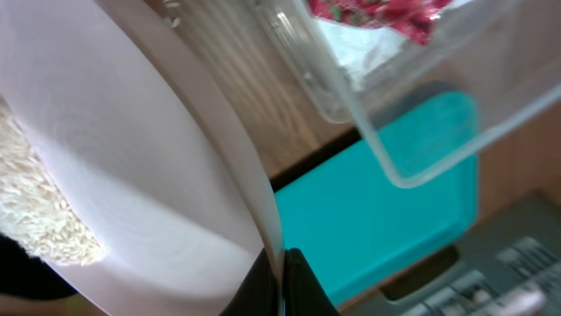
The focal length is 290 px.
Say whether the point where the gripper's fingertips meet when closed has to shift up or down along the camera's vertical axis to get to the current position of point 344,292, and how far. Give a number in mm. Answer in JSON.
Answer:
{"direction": "down", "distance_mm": 193}

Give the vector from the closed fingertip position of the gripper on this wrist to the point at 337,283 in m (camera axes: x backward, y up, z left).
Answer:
(-0.364, -0.168, -0.091)

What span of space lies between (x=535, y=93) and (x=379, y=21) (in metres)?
0.098

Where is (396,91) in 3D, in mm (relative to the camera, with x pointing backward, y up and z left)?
(-244, 58, -99)

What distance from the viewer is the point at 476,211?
1.354 ft

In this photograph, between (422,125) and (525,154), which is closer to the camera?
(422,125)

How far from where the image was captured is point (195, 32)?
0.590 ft

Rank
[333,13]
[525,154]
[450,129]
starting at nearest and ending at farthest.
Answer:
1. [333,13]
2. [450,129]
3. [525,154]

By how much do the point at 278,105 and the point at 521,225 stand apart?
1.577 feet

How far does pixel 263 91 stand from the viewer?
8.64 inches

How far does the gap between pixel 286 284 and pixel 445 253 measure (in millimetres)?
529

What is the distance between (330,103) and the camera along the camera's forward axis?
23.9 centimetres

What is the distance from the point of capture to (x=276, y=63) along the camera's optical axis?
20.9 centimetres

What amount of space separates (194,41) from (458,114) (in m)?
0.266

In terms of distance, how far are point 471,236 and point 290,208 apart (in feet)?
1.233

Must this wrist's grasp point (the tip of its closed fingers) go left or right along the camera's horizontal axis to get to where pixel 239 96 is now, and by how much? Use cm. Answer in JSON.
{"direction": "left", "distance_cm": 3.1}

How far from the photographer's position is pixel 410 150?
31.1 cm

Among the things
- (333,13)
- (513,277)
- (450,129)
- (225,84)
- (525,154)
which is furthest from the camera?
(513,277)

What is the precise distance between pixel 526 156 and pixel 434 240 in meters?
0.176

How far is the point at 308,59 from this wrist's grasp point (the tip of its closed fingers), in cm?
15.4

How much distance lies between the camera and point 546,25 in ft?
0.782

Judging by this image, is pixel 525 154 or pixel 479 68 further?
pixel 525 154

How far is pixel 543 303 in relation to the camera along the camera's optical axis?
55.5 centimetres

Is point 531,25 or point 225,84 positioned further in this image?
point 531,25

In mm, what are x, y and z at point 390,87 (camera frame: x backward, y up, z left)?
(-239, 60, -92)

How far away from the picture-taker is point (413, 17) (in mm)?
185

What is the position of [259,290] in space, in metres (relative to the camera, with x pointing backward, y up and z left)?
(-0.064, -0.030, 0.005)
